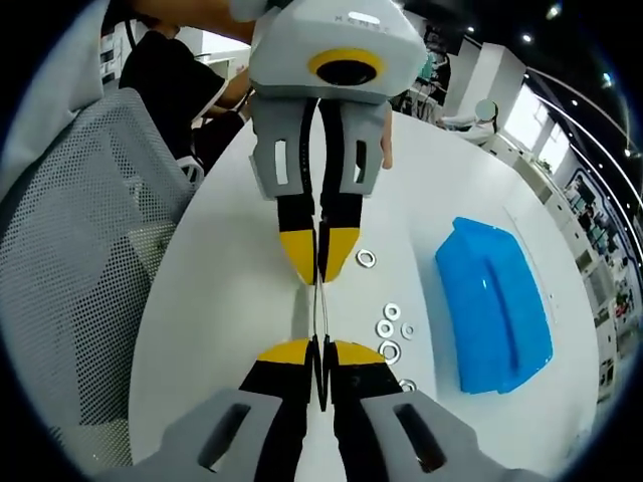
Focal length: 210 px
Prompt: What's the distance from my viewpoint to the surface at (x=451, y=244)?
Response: About 18.2 centimetres.

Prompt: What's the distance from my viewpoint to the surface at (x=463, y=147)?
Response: About 55.7 centimetres.

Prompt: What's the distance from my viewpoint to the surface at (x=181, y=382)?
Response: About 9.8 centimetres.

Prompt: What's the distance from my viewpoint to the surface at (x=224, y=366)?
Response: About 11.5 centimetres.

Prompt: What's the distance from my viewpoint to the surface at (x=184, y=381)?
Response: About 9.9 centimetres.

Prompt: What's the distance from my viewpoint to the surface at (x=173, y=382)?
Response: About 9.5 centimetres.

